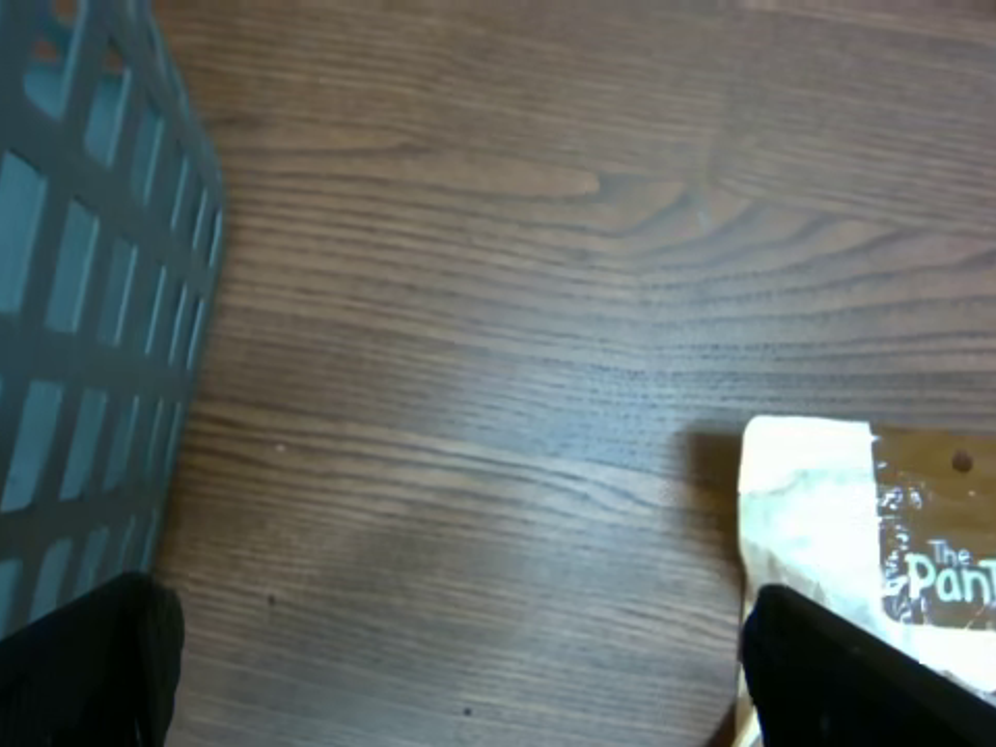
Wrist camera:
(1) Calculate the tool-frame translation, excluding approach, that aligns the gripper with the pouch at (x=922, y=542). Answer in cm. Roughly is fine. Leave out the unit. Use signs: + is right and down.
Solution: (+16, +8)
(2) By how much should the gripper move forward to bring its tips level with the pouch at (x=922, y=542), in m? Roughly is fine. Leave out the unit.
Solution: 0.11
